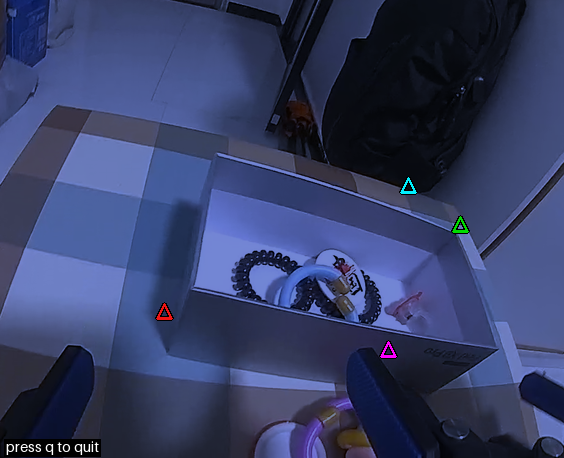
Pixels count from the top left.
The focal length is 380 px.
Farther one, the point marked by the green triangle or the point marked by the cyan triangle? The point marked by the cyan triangle.
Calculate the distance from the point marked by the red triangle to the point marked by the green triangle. 13.7 in.
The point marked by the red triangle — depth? 7.8 in.
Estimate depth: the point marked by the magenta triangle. 7.0 in.
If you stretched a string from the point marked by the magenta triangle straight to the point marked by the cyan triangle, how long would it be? 17.1 in.
